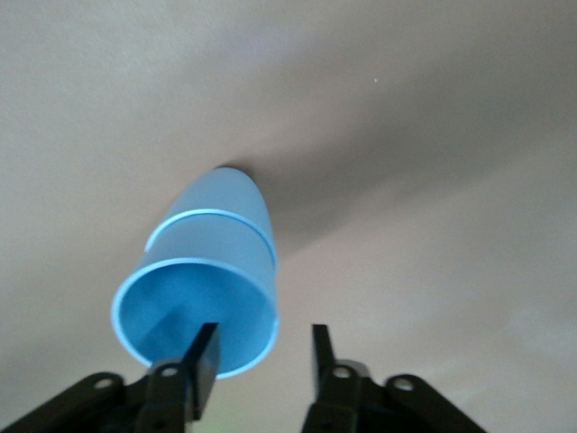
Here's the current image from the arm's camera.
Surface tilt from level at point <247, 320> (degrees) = 84
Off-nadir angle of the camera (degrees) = 28
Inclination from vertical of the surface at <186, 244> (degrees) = 6
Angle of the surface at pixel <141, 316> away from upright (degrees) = 3
